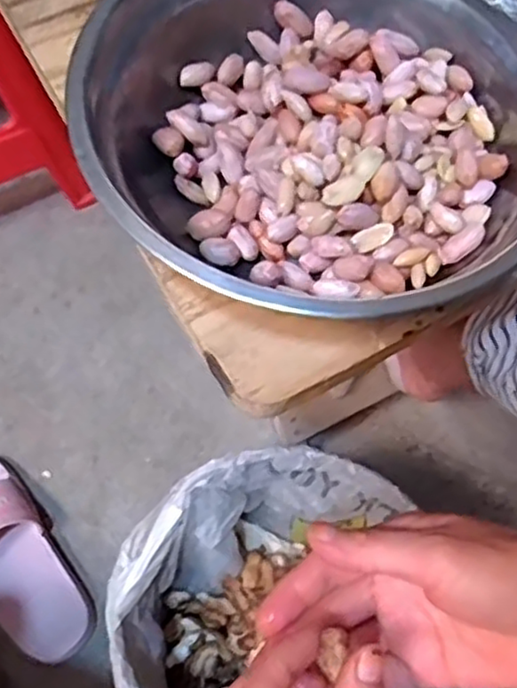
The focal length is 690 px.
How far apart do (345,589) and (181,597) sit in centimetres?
35.1

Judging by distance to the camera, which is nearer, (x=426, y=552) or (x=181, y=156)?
(x=426, y=552)

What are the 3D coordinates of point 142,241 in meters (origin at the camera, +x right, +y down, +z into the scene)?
(-0.041, -0.036, 0.247)

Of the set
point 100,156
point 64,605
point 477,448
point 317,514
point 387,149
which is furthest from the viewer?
point 477,448

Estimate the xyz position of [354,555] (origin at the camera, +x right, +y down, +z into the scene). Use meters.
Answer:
(0.041, 0.089, 0.286)

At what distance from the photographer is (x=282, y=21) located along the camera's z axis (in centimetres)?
33.9

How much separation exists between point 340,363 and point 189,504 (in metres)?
0.297

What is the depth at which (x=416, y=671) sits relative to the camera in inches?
11.68

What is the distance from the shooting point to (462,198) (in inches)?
11.90

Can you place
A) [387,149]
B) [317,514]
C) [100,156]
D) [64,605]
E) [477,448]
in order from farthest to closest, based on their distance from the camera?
1. [477,448]
2. [64,605]
3. [317,514]
4. [387,149]
5. [100,156]

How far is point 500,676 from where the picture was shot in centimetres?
28.4

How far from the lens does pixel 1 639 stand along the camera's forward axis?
730mm

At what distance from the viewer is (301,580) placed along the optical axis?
31.2 centimetres

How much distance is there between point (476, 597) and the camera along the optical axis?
10.56 inches

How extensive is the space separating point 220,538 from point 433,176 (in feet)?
1.195

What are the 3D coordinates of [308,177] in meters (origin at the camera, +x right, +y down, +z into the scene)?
(0.022, -0.071, 0.296)

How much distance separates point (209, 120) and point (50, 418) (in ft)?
1.924

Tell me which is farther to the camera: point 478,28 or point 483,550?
point 478,28

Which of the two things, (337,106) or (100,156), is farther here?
(337,106)

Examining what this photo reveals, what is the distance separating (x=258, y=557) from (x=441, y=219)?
1.393 ft

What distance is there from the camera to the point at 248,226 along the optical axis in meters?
0.309

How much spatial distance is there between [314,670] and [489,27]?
0.949ft

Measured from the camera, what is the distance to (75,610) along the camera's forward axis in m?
0.732
